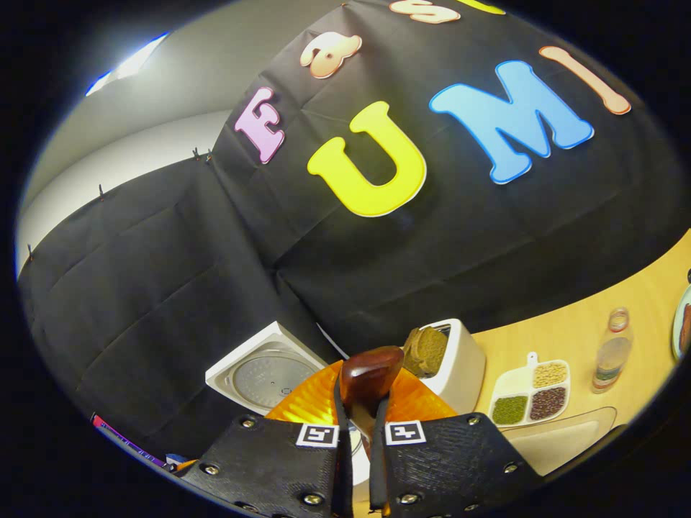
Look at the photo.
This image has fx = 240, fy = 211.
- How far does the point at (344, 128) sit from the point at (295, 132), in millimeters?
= 202
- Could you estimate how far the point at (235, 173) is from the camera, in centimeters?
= 88.7
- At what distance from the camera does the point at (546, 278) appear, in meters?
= 0.436
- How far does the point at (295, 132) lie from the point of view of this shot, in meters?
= 0.675
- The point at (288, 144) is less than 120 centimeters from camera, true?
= yes
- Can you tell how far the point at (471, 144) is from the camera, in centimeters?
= 42.3
